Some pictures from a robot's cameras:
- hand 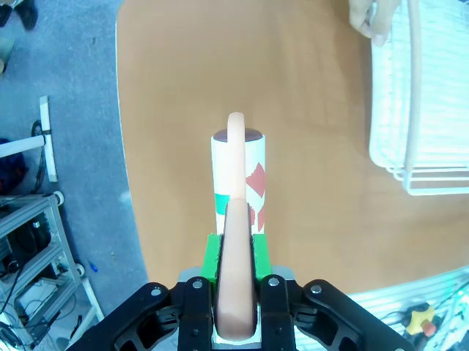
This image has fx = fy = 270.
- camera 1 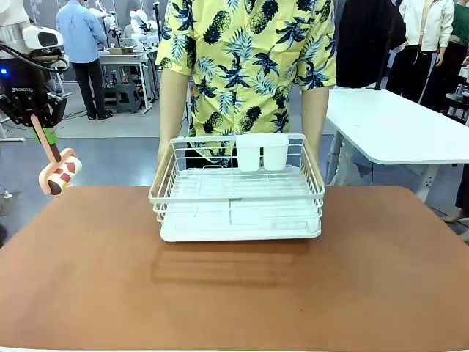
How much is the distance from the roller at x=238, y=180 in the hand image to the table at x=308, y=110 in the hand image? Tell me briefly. Straight line: 29.1 centimetres.
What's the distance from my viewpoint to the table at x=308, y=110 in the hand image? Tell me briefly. Roughly 40.3 centimetres from the viewpoint.
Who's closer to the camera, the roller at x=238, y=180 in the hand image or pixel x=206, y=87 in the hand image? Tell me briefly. It looks like the roller at x=238, y=180 in the hand image is nearer.
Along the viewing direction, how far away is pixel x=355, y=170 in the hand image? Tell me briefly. Looks like 42.3 centimetres.
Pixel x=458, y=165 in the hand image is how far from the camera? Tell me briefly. It's roughly 40.7 centimetres from the lens.
